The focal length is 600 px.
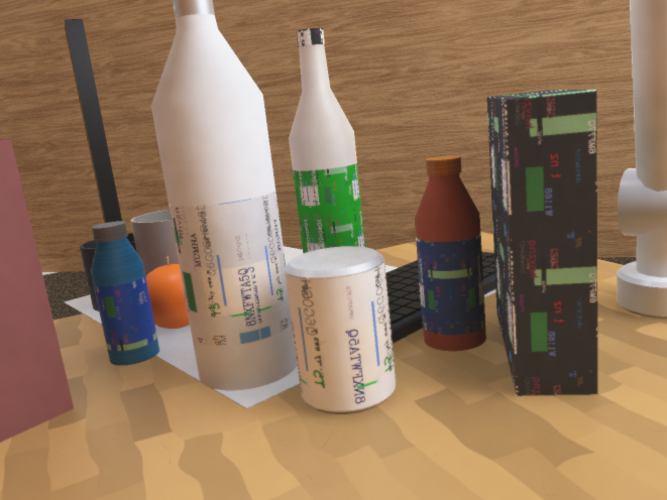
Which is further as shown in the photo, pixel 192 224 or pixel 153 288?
pixel 153 288

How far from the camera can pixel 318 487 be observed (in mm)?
357

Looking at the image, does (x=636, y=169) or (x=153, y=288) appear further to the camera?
(x=153, y=288)

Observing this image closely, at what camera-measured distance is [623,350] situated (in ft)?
1.599

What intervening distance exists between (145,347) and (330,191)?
0.840ft

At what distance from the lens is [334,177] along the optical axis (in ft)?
2.192

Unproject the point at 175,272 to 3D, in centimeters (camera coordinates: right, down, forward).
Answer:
(-16.7, 2.4, 63.4)

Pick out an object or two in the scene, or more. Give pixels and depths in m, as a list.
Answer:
- bottle (449, 260): 0.502 m

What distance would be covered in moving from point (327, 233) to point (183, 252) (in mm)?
233

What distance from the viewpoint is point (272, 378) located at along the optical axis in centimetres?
49.9

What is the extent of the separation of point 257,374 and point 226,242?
0.373ft

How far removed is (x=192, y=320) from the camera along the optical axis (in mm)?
497

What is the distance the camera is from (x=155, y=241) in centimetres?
69.1

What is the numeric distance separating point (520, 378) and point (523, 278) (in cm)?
7.5

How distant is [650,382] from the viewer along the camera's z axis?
43.2 centimetres

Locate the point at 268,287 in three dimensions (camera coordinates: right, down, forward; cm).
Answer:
(-5.2, 3.1, 48.6)

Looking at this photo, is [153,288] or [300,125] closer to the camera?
[153,288]

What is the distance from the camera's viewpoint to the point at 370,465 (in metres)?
0.373
